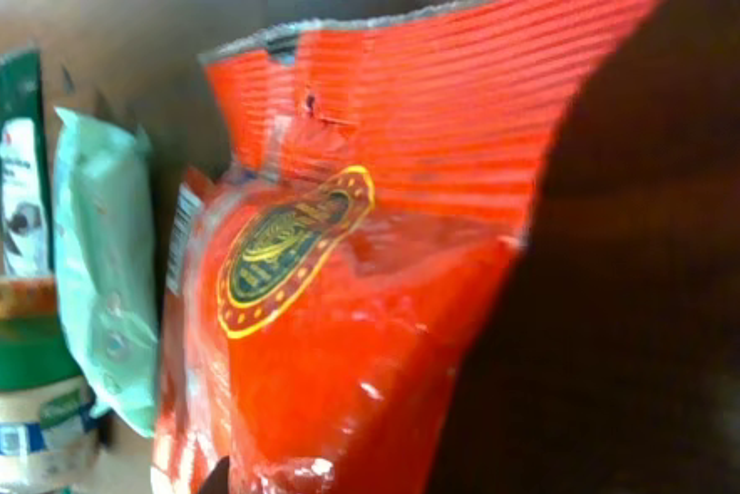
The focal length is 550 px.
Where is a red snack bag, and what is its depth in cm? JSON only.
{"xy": [392, 114], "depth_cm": 10.2}
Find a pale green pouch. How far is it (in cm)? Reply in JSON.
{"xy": [102, 211], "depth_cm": 20.2}
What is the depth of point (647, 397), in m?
0.08
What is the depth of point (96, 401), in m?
0.30
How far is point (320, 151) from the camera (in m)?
0.12
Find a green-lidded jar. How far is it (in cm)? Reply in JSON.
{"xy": [24, 404], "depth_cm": 26.8}
